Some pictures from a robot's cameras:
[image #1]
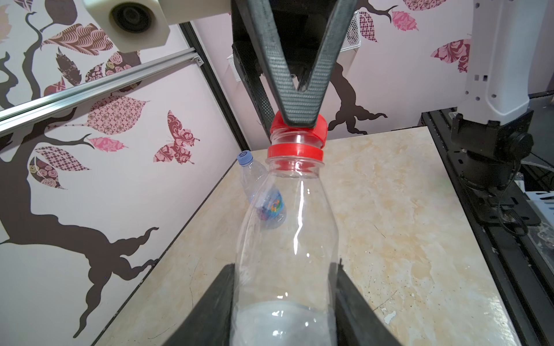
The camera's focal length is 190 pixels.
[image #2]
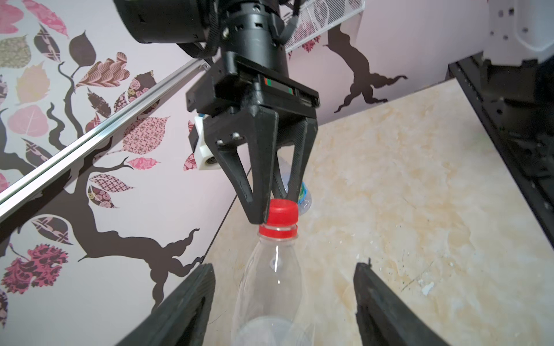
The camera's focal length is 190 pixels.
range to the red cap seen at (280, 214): 14 centimetres
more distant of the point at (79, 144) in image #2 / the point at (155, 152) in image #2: the point at (155, 152) in image #2
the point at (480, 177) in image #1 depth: 35 centimetres
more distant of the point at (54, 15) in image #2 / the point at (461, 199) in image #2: the point at (54, 15) in image #2
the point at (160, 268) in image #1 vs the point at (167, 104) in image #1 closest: the point at (160, 268) in image #1
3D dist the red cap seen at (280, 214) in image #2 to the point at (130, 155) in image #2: 60 centimetres
